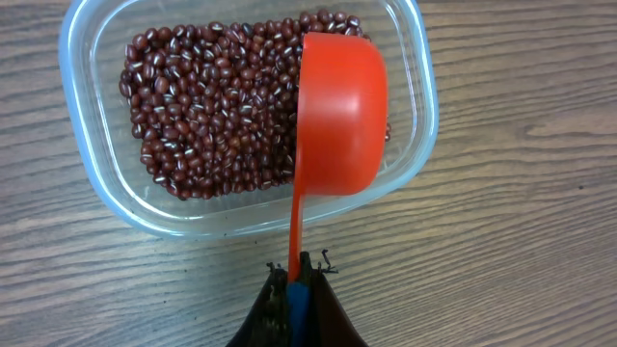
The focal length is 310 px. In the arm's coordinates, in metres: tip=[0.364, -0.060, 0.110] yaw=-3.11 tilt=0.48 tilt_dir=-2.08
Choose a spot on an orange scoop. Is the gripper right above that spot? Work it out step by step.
Orange scoop: at (343, 78)
Where the gripper would land: (260, 220)
Gap right in the picture: about 0.016 m
Gap up in the picture: about 0.067 m
Picture right, in the arm's axes = (cos(yaw), sin(yaw)) = (cos(-3.11), sin(-3.11)) = (-1.000, -0.032)
Picture up, in the arm's axes = (-sin(yaw), cos(yaw)) = (0.032, -1.000)
Move = gap right * picture right + gap up * picture up = 0.016 * (-1.000, -0.032) + 0.067 * (0.032, -1.000) = (-0.014, -0.068) m
Goal = tip + move = (0.364, -0.060) + (-0.014, -0.068) = (0.350, -0.128) m
Distance to move = sqrt((-0.014)^2 + (-0.068)^2) = 0.069 m
Lined up (within 0.02 m)? 0.069 >= 0.02, so no
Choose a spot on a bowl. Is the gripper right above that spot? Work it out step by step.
Bowl: at (103, 22)
Where the gripper would land: (260, 220)
Gap right in the picture: about -0.070 m
Gap up in the picture: about 0.092 m
Picture right, in the arm's axes = (cos(yaw), sin(yaw)) = (cos(-3.11), sin(-3.11)) = (-1.000, -0.032)
Picture up, in the arm's axes = (-sin(yaw), cos(yaw)) = (0.032, -1.000)
Move = gap right * picture right + gap up * picture up = -0.070 * (-1.000, -0.032) + 0.092 * (0.032, -1.000) = (0.073, -0.090) m
Goal = tip + move = (0.364, -0.060) + (0.073, -0.090) = (0.437, -0.150) m
Distance to move = sqrt(0.073^2 + (-0.090)^2) = 0.116 m
Lined up (within 0.02 m)? 0.116 >= 0.02, so no
